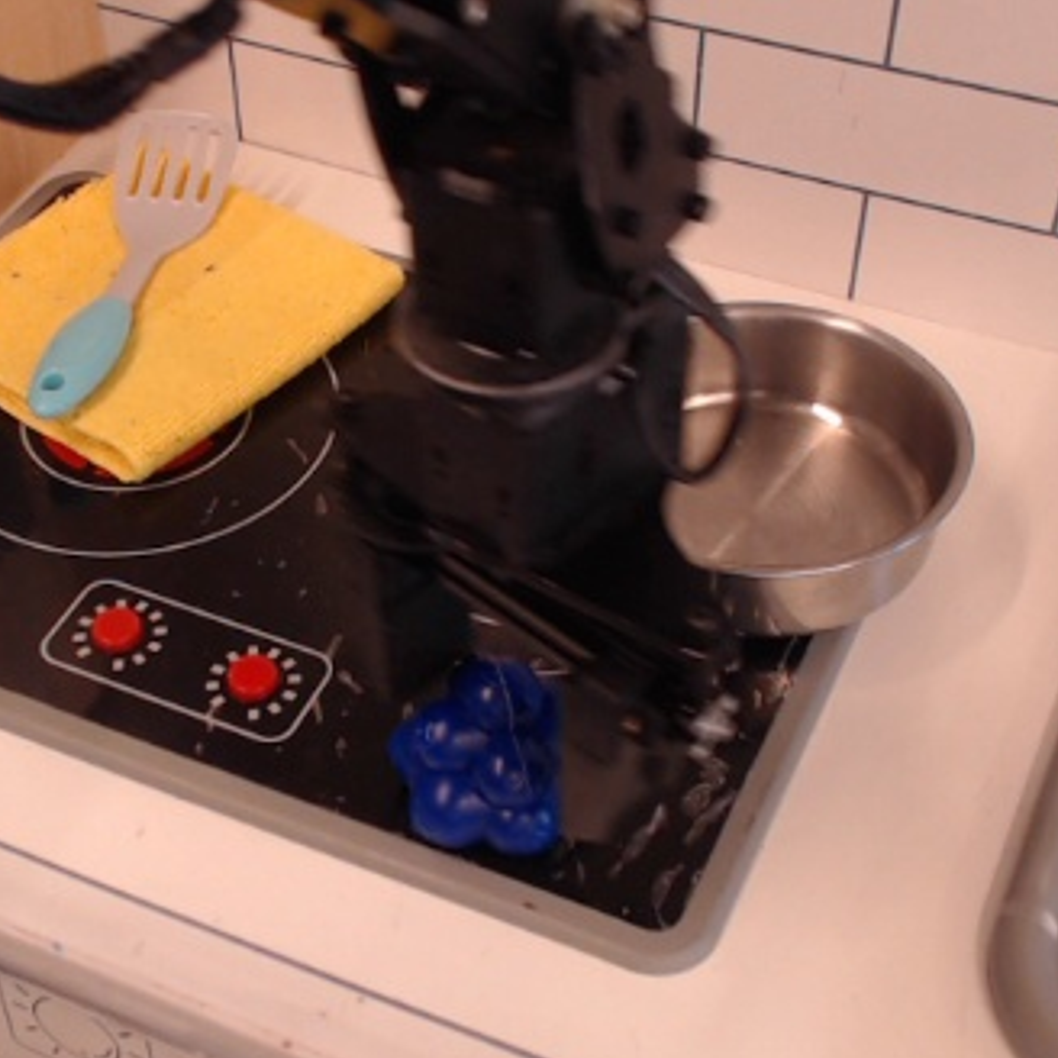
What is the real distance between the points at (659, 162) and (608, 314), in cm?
3.1
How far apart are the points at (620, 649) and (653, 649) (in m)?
0.006
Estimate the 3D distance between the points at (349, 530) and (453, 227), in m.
0.09
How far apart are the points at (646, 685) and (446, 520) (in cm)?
4.9
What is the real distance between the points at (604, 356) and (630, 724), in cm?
7.1
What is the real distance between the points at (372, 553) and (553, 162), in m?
0.11
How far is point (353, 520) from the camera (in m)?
0.40
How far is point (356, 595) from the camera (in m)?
0.41
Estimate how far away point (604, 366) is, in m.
0.34
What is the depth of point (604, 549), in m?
0.37
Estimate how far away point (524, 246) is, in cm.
31.8
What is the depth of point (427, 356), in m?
0.34
